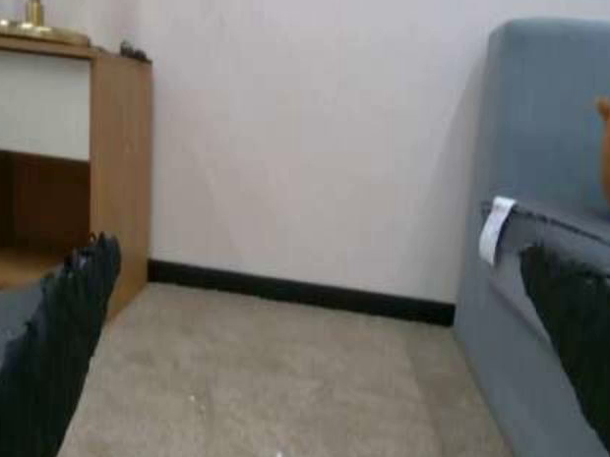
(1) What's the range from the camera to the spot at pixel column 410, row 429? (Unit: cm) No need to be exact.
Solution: About 84 cm
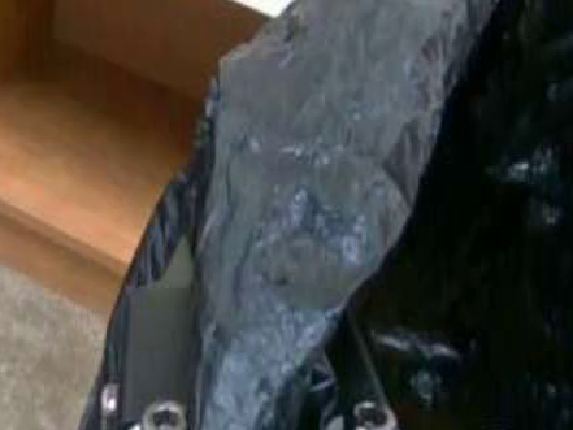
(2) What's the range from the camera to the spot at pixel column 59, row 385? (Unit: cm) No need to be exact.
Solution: About 54 cm
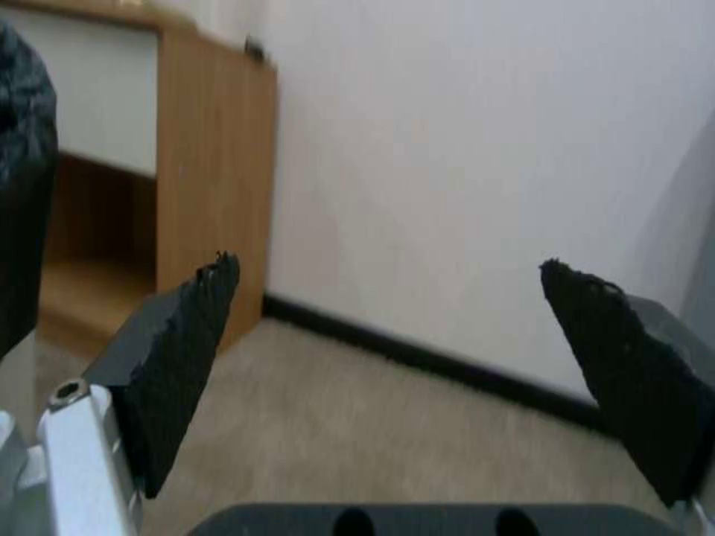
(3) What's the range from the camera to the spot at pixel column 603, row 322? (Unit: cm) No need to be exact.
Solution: About 10 cm
